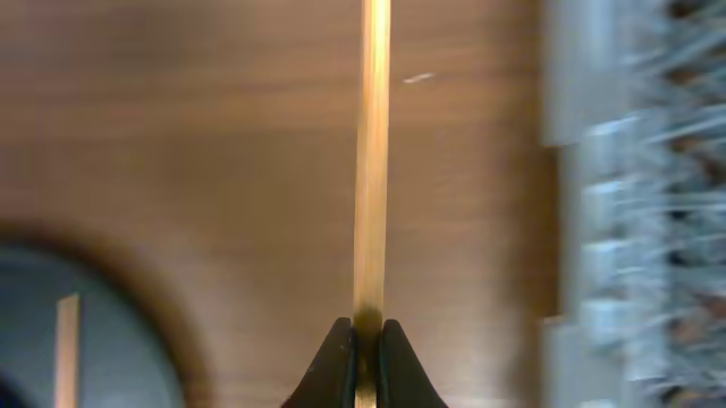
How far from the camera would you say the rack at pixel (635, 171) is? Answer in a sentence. It's 28.6 cm away.
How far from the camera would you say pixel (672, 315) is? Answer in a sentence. It's 29.1 cm away.
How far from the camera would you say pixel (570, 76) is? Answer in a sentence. It's 30.5 cm away.
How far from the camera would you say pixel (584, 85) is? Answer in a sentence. It's 28.8 cm away.
